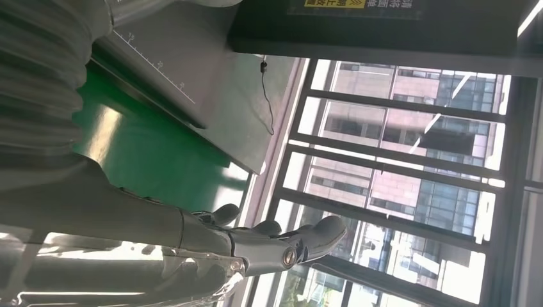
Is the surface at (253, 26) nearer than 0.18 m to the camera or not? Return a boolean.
false
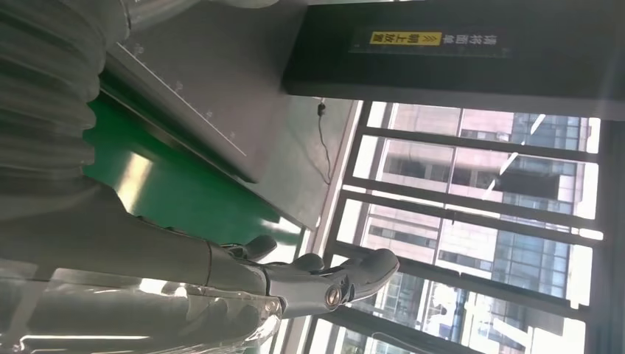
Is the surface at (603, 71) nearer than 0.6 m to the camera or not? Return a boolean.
true
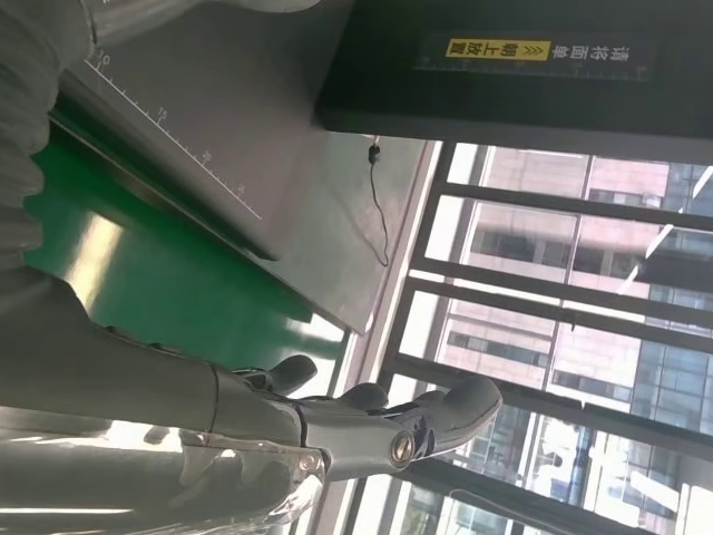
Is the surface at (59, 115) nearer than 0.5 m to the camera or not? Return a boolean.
true
